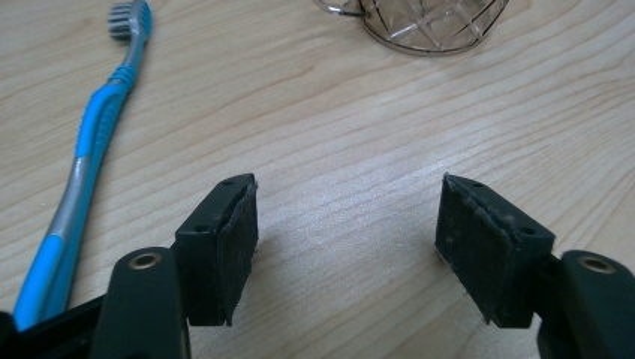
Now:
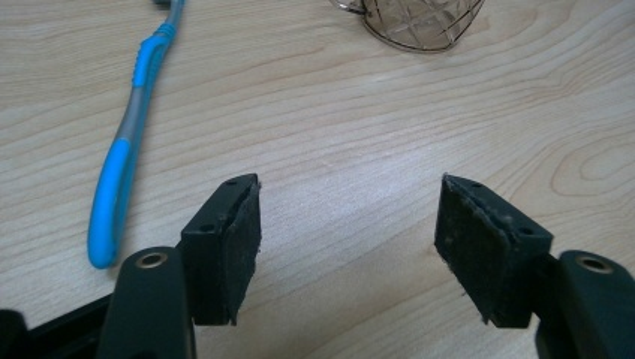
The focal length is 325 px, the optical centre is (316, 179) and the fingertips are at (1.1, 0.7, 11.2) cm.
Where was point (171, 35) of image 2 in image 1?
[128, 79]
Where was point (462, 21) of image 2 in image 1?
[492, 7]
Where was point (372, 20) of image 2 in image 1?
[372, 22]
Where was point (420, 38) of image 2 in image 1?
[435, 38]
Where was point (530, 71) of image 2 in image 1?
[594, 59]
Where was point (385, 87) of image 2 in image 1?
[393, 111]
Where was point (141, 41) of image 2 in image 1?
[92, 93]
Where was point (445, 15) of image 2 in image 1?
[469, 4]
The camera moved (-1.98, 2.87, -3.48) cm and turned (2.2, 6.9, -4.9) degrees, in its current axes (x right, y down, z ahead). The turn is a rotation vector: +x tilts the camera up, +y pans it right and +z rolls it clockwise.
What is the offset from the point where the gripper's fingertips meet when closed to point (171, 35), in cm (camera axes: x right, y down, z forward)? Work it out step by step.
Same point in image 1: (128, 79)
Lens distortion: small
Corrected for the turn = (128, 79) rotated by (-2.2, -6.9, 4.9) degrees = (84, 67)
Disparity in x = 84 - 171 = -87 px
Pixels from centre = 84 - 316 = -232 px
Depth = (focal length * move right - pixels from centre * move ahead) / disparity = (325 * (-1.98) - (-232) * (-3.48)) / (-87) = (-643.5 - 807.36) / (-87) = -1450.86 / (-87) = 16.7 cm
Right of the camera = (x - centre x) * depth / focal length = (171 - 316) * 16.7 / 325 = -7.5 cm
Down from the camera = (y - centre y) * depth / focal length = (35 - 179) * 16.7 / 325 = -7.4 cm
From the fingertips = (right, down, depth) - fingertips = (-7.5, -7.4, 16.7) - (1.1, 0.7, 11.2) = (-8.6, -8.1, 5.5) cm
Between the fingers? no
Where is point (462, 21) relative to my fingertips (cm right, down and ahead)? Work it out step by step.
Same point in image 1: (492, 7)
Lens distortion: small
Corrected for the turn = (492, 7) rotated by (-2.2, -6.9, 4.9) degrees = (454, 45)
Disparity in y = 45 - 21 = 24 px
Pixels from centre = 45 - 179 = -134 px
Depth = (focal length * move down - pixels from centre * move ahead) / disparity = (325 * 2.87 - (-134) * (-3.48)) / 24 = (932.75 - 466.32) / 24 = 466.43 / 24 = 19.4 cm
Right of the camera = (x - centre x) * depth / focal length = (462 - 316) * 19.4 / 325 = 8.7 cm
Down from the camera = (y - centre y) * depth / focal length = (21 - 179) * 19.4 / 325 = -9.4 cm
From the fingertips = (right, down, depth) - fingertips = (8.7, -9.4, 19.4) - (1.1, 0.7, 11.2) = (7.6, -10.1, 8.2) cm
Between the fingers? no
